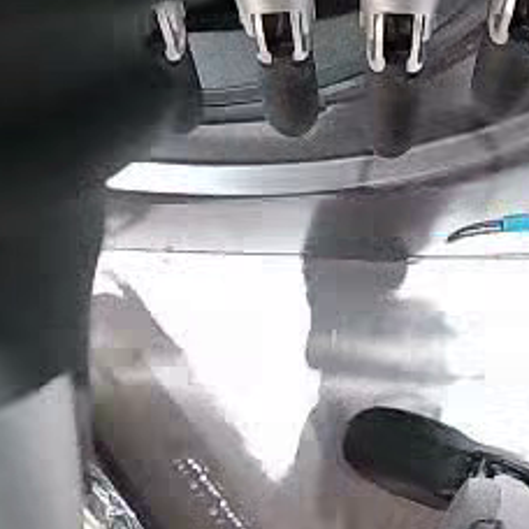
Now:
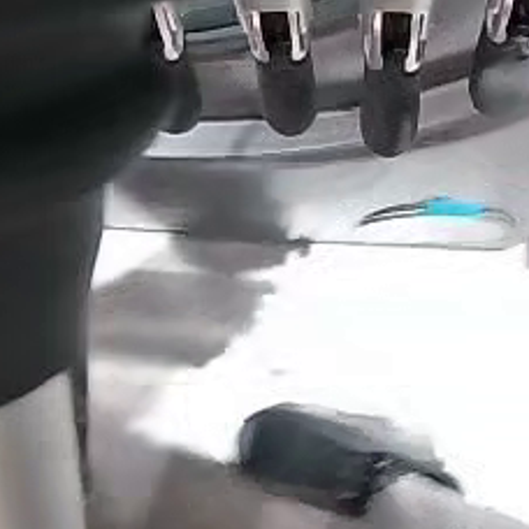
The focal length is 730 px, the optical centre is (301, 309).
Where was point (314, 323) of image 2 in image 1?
[288, 441]
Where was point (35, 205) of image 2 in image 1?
on the gripper
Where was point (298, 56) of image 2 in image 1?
on the gripper
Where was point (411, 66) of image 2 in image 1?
on the gripper
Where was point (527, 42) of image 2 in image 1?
on the gripper
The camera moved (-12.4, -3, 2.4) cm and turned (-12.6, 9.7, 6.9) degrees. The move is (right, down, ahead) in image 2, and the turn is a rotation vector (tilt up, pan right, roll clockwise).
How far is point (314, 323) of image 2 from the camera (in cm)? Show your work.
Same point in image 1: (288, 441)
Lens distortion: small
Without the rotation = (288, 441) rotated by (12.6, -9.7, -6.9) degrees = (170, 288)
Parallax in x = 170 - 314 = -144 px
Pixels from centre = 170 - 301 = -131 px
Depth = (focal length · move right - pixels from centre · move ahead) / parallax = (730 · (-12.4) - (-131) · 2.4) / (-144) = (-9052 - (-314.4)) / (-144) = -8737.6 / (-144) = 60.7 cm
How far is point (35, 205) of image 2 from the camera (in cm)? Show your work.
Same point in image 1: it moves with the camera, so can't triangulate
Depth by eye ≈ 6.2 cm
